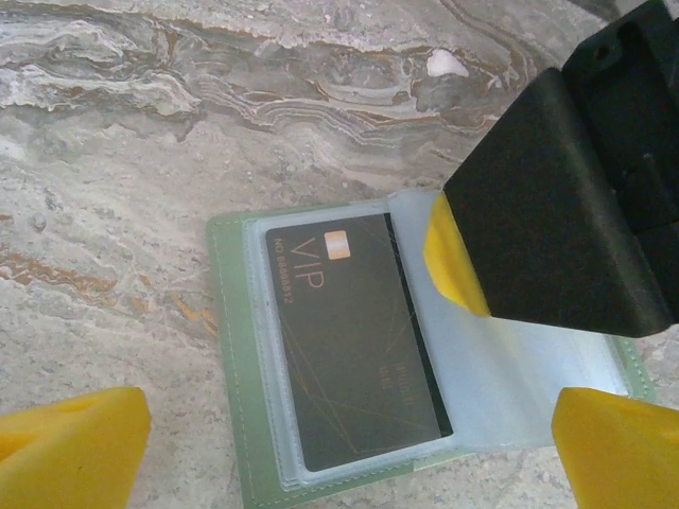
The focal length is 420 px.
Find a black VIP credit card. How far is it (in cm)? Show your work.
Location: (366, 397)
Opposite edges: (318, 223), (380, 453)
Size in the image = √((380 − 318)² + (453 − 223)²) = 238 px
Real size ≈ 8.5 cm
Distance from the camera = focal length × real size / size in the image = 420 × 8.5 / 238 = 15.0 cm
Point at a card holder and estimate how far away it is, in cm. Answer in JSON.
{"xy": [501, 370], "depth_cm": 15.5}
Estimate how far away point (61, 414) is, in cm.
7.6
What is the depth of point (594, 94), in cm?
8.9
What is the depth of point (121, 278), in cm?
15.6
